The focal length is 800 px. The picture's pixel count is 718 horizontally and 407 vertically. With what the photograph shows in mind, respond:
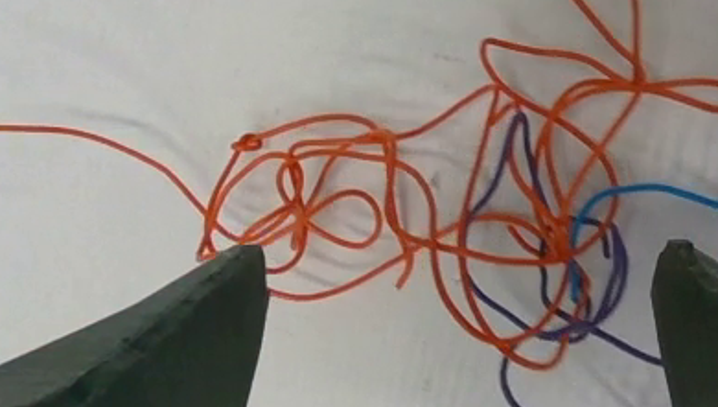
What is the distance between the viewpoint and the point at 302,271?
0.851ft

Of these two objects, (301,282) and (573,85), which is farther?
(301,282)

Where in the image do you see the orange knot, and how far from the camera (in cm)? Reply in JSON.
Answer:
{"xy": [556, 236], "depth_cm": 21.8}

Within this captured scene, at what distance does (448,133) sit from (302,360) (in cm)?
8.7

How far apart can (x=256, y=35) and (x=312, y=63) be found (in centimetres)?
2.4

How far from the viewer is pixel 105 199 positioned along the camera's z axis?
0.979 ft

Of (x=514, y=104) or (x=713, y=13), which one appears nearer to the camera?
(x=713, y=13)

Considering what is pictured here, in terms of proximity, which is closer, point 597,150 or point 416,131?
point 597,150

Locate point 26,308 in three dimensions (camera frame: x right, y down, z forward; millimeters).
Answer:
(-124, 39, 319)

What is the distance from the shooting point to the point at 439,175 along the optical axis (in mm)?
235

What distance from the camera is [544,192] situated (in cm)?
22.0

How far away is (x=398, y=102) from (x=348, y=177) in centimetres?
2.9

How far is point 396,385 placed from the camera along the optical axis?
24.5 cm

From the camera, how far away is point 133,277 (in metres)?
0.29

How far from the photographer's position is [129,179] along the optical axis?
29.2cm

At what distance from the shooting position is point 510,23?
22.3cm

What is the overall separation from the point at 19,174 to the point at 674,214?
0.24m

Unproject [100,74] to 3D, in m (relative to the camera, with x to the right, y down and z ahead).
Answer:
(-0.093, -0.047, 0.298)
